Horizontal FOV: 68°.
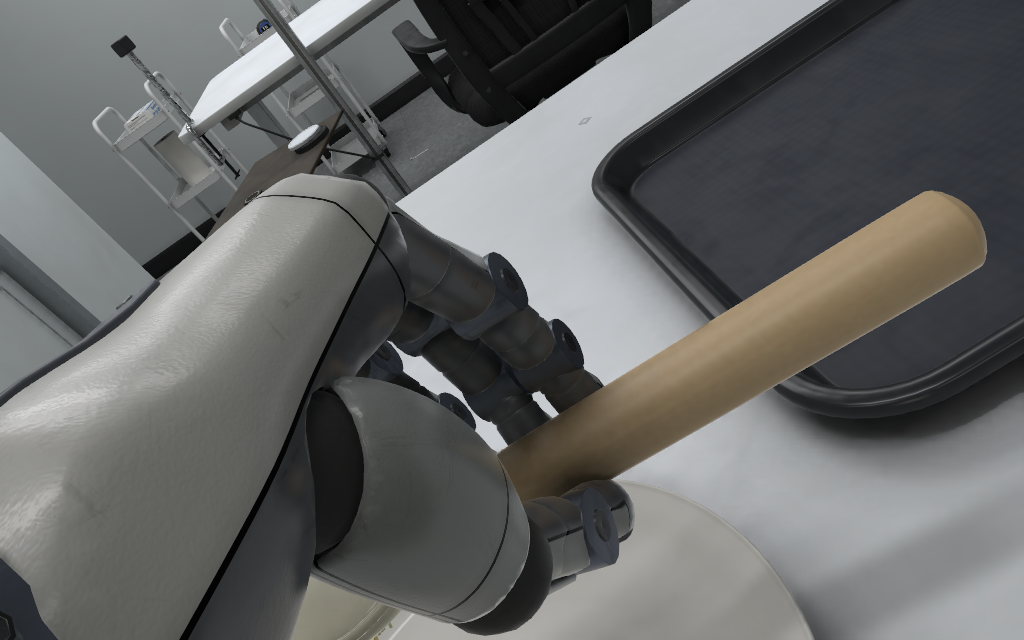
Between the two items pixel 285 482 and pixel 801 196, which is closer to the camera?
pixel 285 482

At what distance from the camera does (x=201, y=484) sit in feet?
0.254

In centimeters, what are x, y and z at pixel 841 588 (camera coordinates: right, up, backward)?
(10.5, -8.5, -24.1)

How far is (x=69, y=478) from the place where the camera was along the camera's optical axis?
0.071 m

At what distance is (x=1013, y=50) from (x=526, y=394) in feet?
1.143

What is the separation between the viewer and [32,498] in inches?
2.74

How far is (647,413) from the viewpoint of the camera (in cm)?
17.5

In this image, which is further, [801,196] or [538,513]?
[801,196]

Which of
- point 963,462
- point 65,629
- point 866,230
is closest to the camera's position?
point 65,629

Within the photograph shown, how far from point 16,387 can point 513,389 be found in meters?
0.128

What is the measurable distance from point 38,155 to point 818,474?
4299 mm

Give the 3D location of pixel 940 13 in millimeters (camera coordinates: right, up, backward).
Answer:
(252, 180, -445)

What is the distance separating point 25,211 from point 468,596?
2424 millimetres

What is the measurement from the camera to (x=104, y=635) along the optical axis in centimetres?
6.6

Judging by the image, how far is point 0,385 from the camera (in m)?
1.637

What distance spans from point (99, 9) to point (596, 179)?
3.819 meters

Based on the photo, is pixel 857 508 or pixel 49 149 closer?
pixel 857 508

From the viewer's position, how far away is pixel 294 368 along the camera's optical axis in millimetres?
97

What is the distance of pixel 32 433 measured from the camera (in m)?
0.075

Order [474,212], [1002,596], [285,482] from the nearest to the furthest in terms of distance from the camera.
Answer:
[285,482], [1002,596], [474,212]

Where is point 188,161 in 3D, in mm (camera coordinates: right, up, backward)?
(-1384, 678, -3239)

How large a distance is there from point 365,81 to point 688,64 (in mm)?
3573

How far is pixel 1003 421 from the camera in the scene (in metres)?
0.252
